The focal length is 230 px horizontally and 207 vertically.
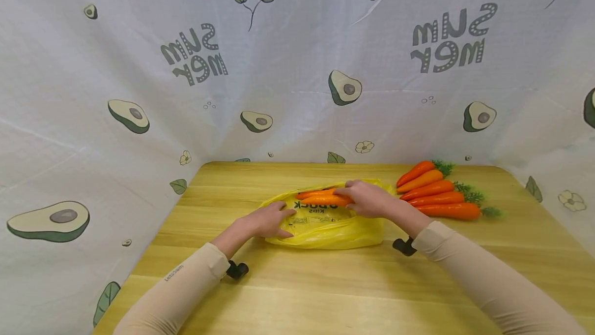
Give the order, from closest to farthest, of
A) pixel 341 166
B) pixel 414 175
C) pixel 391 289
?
1. pixel 391 289
2. pixel 414 175
3. pixel 341 166

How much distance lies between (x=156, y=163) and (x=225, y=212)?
231mm

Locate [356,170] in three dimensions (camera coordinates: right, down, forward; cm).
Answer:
(19.1, 0.9, 75.2)

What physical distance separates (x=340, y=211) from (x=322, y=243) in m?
0.134

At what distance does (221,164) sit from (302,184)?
1.025ft

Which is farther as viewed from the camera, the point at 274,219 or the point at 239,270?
the point at 274,219

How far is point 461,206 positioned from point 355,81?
1.410 feet

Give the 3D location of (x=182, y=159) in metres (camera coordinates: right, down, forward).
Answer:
(-0.355, -0.027, 0.691)

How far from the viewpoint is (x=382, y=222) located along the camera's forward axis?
569mm

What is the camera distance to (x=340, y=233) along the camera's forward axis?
1.734ft

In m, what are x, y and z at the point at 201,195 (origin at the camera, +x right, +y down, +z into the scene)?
(-0.296, 0.096, 0.697)

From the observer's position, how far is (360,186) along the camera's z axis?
515mm

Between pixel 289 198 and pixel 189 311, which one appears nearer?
pixel 189 311

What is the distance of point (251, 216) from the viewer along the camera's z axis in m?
0.505

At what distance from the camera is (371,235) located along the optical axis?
0.539 m

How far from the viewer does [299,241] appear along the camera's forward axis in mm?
523

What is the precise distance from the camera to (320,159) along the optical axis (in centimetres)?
77.9

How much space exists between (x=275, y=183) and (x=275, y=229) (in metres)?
0.237

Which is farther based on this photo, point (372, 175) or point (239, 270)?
point (372, 175)

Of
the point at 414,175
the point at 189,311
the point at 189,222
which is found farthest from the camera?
the point at 414,175

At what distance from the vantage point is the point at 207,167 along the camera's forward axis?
80.5cm

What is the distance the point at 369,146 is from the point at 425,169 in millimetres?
178

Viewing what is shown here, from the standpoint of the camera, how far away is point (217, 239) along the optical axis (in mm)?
447
